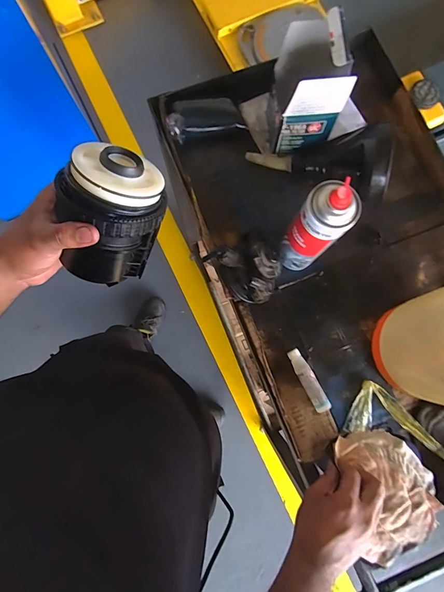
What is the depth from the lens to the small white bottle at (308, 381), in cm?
54.1
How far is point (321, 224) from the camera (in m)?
0.46
